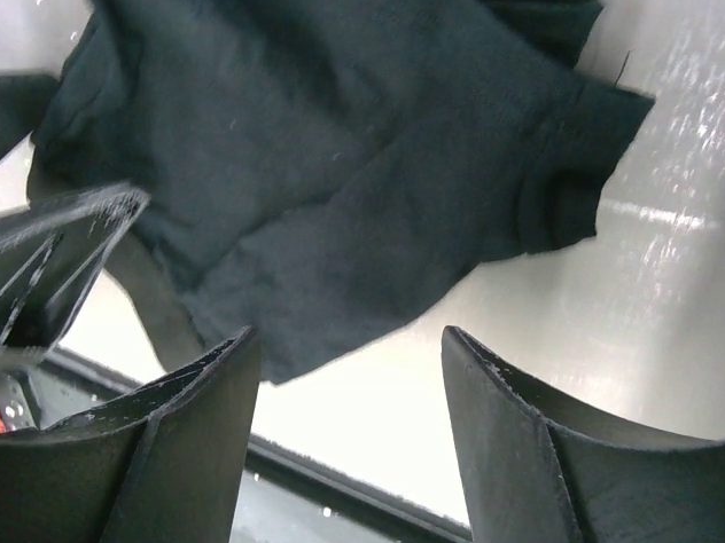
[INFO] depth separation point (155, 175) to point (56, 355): 16.4 centimeters.
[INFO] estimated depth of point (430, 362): 19.8 centimeters.
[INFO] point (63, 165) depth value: 21.1 centimeters.
